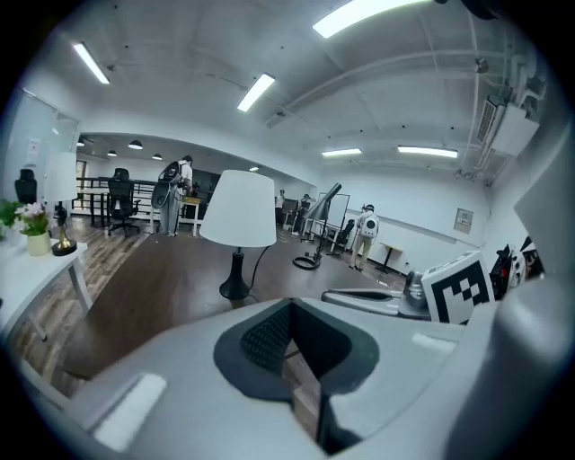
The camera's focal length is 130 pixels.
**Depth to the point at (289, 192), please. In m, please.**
5.52

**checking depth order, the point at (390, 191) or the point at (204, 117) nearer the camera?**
point at (204, 117)

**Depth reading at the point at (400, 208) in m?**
3.03

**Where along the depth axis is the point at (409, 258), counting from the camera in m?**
2.86

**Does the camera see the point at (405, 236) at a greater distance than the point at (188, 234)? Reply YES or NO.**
YES

